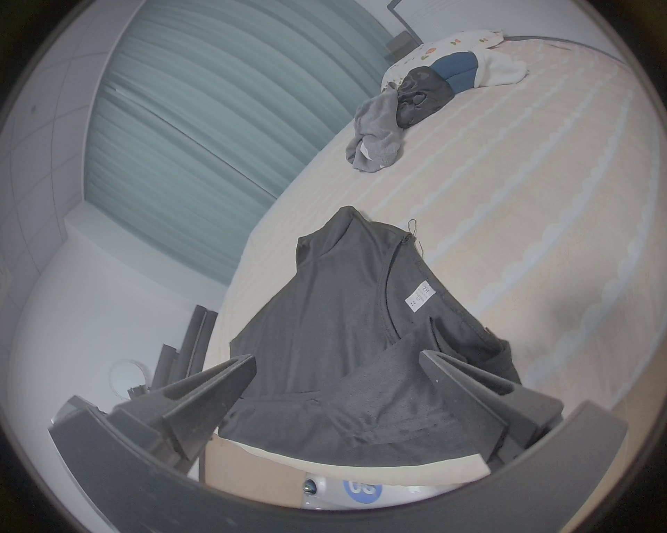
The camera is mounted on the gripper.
Report the point-to-point distance between point [210, 196] and point [484, 341]. I need it in centimetres.
Answer: 202.3 centimeters
which of point [192, 143] and point [210, 196] does the camera see from farther away
Answer: point [210, 196]
Quick one: depth of point [186, 319] (centimetres)?
Answer: 184.4 centimeters
how far is it point [294, 123] to point [262, 349]
I need it in centimetres.
Answer: 152.0 centimeters
Does point [294, 123] appear closer to the camera than point [262, 349] in this picture? Return a boolean.
Answer: false
does the camera sit more than 7 centimeters from point [484, 341]
Return a boolean.
Answer: true
